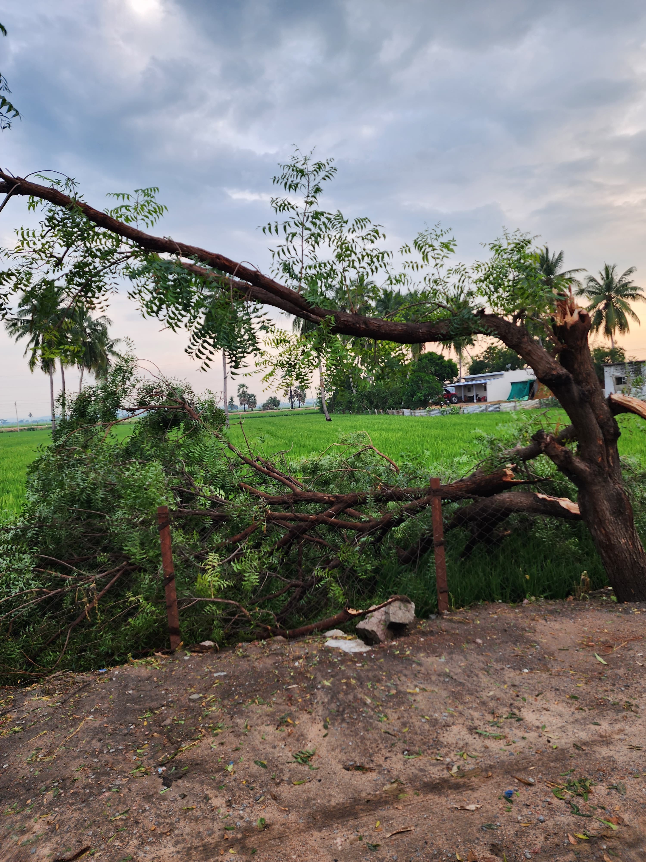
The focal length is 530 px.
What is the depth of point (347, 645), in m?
4.277
